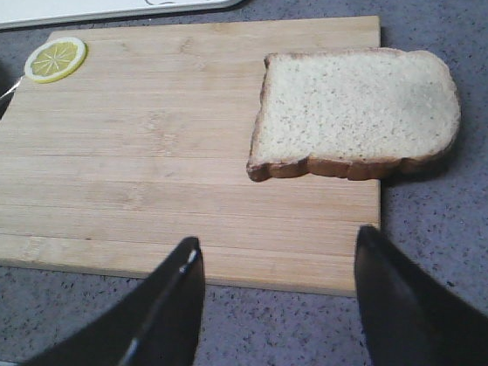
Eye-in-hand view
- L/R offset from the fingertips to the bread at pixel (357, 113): 52mm to the right
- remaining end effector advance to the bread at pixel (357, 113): 182mm
